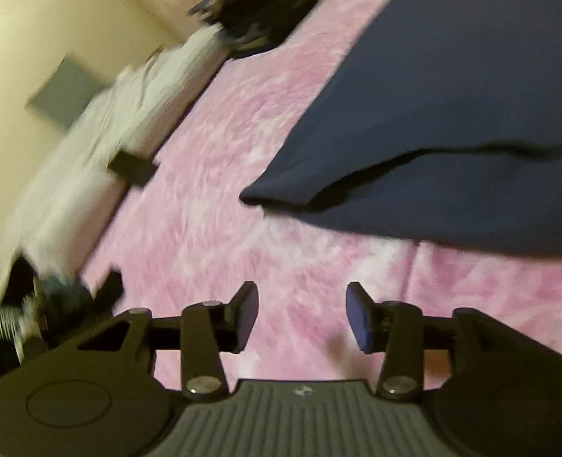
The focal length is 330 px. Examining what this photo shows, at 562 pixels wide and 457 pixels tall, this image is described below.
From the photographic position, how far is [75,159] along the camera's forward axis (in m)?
1.16

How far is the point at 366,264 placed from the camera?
19.2 cm

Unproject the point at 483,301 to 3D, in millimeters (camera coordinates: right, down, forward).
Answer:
(98, 37, 138)

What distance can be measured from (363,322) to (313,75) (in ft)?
1.39

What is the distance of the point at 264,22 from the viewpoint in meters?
0.64

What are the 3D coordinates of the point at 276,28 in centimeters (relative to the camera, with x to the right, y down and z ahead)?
(-1.7, -44.6, 64.7)

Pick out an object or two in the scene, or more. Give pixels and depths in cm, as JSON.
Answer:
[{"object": "pink bedspread", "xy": [228, 200], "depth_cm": 36.5}]

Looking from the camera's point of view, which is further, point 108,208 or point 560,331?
point 108,208

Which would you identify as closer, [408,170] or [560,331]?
[560,331]

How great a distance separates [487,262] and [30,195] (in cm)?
157.2

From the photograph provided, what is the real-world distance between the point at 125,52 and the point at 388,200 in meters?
1.93

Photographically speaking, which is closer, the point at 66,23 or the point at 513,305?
the point at 513,305

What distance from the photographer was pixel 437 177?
0.18 metres

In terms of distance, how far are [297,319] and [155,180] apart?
54.7cm

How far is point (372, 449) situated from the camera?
0.150 ft

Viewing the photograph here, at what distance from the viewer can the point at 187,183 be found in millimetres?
497

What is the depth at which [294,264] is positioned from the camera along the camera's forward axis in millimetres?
231

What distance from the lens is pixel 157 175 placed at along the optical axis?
662mm
